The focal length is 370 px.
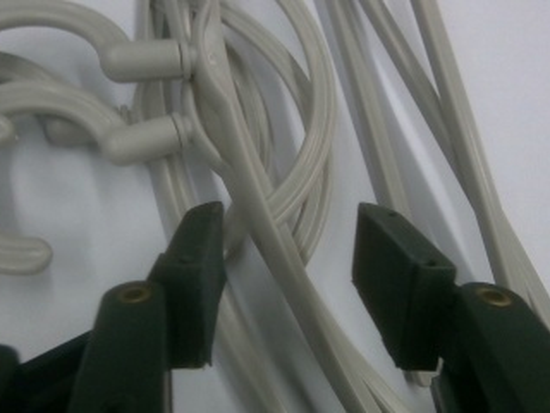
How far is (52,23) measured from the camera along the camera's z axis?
123 mm

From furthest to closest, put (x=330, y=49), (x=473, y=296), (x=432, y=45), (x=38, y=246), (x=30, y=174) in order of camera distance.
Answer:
(x=432, y=45) → (x=330, y=49) → (x=30, y=174) → (x=38, y=246) → (x=473, y=296)

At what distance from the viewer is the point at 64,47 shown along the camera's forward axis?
148 millimetres

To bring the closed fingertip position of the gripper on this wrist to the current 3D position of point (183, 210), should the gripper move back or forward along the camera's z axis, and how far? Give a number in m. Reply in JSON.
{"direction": "forward", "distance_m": 0.024}

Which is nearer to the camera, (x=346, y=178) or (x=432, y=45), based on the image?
(x=346, y=178)

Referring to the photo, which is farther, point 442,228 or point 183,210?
point 442,228

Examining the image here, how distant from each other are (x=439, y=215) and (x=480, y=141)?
2.07 inches

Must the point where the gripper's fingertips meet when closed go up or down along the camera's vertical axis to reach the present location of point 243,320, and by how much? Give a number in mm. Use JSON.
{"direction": "down", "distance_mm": 35}

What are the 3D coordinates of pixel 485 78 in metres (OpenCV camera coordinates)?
(0.117, -0.071, 0.213)

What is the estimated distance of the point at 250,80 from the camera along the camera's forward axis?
16.5cm

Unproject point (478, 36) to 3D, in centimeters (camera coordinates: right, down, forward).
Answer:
(11.8, -9.8, 22.2)

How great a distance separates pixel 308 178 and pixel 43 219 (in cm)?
9.6

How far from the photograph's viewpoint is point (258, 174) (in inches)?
5.26

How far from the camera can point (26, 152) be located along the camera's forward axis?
132mm

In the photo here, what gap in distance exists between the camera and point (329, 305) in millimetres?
149

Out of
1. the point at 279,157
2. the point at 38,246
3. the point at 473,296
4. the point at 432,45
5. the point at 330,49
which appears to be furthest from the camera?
the point at 432,45

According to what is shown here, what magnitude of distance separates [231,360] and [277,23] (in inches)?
6.05

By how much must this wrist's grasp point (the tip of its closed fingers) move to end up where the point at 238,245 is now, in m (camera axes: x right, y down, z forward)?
(-0.017, 0.008, 0.030)

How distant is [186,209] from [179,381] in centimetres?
6.0

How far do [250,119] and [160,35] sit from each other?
0.170 feet

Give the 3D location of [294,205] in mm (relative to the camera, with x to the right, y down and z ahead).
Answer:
(7, 0, 137)

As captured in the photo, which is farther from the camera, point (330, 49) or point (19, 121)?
point (330, 49)

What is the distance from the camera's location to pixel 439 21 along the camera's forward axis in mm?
216

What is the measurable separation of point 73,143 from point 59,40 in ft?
0.159

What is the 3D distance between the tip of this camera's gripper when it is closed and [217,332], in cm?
5.0

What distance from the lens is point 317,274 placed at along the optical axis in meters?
0.152

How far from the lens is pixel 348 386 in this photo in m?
0.134
